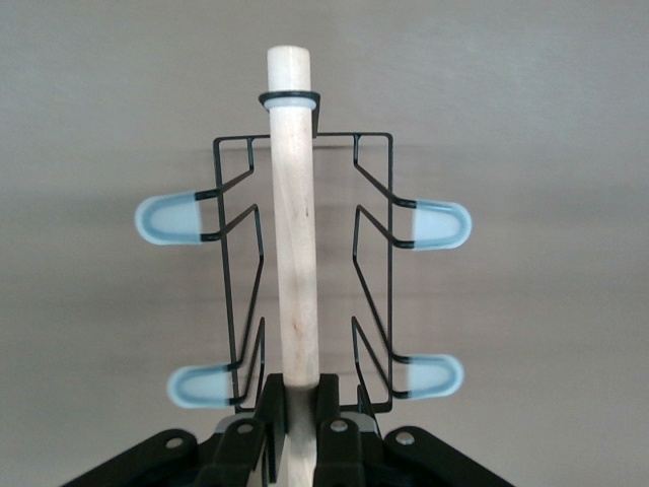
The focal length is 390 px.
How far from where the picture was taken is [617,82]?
35.0 centimetres

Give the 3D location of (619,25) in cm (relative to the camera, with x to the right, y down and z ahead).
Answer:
(25.1, -19.2, 33.7)

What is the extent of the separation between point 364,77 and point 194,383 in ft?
0.937

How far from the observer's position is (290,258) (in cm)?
13.6

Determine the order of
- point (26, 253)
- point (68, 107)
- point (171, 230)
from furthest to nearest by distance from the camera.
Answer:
1. point (26, 253)
2. point (68, 107)
3. point (171, 230)

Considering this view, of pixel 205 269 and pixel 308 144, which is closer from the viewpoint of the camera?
pixel 308 144

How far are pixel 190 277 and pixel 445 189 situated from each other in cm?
26.3

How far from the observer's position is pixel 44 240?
1.225 ft

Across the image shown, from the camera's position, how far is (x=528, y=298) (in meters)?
0.408

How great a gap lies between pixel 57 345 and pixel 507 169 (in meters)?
0.485

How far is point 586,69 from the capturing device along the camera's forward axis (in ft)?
1.137

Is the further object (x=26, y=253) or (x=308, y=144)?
(x=26, y=253)

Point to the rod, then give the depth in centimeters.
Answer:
(292, 224), 13.3 centimeters

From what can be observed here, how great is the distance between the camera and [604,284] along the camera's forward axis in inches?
16.01

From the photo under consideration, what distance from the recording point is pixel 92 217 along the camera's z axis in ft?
1.209

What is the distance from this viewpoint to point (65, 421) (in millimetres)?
432

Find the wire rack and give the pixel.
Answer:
(225, 255)

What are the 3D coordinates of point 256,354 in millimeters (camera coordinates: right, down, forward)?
(-69, 102, 376)

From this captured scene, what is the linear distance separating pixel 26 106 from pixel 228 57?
0.182m
